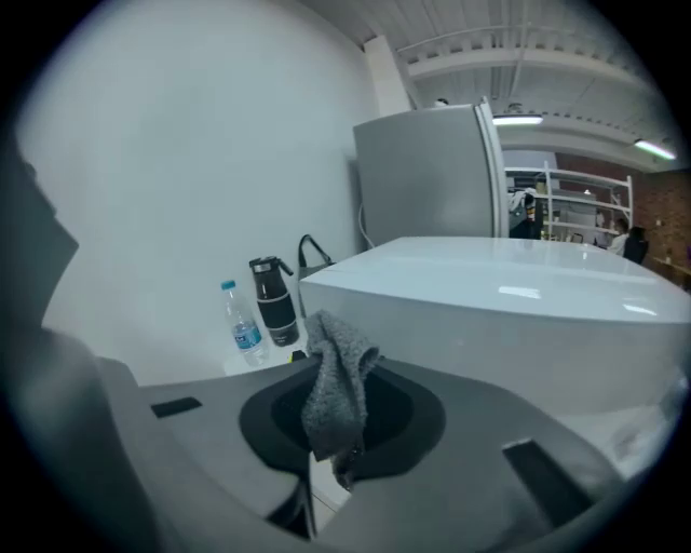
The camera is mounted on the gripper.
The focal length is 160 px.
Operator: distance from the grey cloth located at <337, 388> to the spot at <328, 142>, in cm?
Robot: ~84.9 cm
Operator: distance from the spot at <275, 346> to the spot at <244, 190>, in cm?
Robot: ~44.8 cm
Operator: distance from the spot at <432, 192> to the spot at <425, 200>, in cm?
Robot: ~3.7 cm
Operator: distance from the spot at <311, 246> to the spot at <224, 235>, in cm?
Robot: ~29.3 cm
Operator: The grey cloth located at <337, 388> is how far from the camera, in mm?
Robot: Approximately 77 mm.
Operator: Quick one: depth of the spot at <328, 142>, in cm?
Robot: Approximately 61.8 cm.
